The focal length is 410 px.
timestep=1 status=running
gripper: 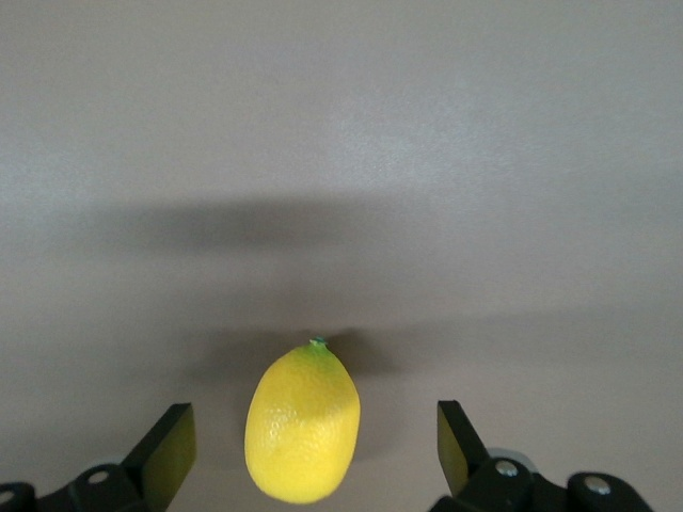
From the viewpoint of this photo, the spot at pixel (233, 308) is 25.0 centimetres away.
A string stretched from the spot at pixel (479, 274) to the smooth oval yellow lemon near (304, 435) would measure 13.3 centimetres.
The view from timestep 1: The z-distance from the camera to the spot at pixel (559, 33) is 22.2 centimetres.
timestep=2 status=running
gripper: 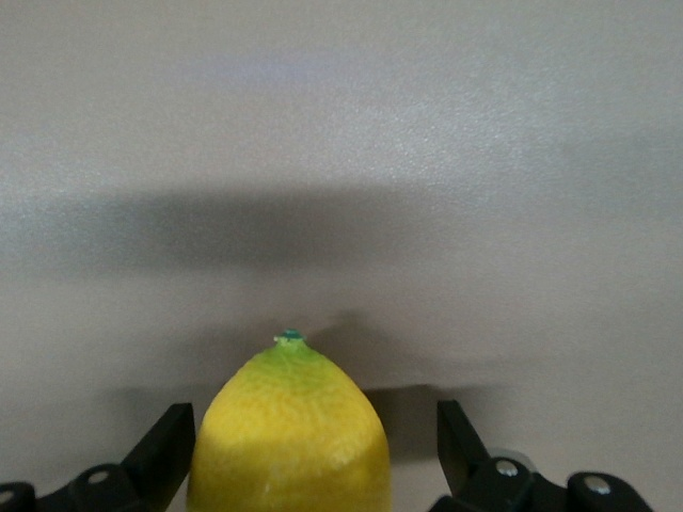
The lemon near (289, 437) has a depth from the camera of 10.7 centimetres.
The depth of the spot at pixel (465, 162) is 13.8 centimetres.
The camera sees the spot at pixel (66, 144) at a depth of 14.0 centimetres.
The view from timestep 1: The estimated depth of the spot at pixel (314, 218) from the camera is 24.0 centimetres.
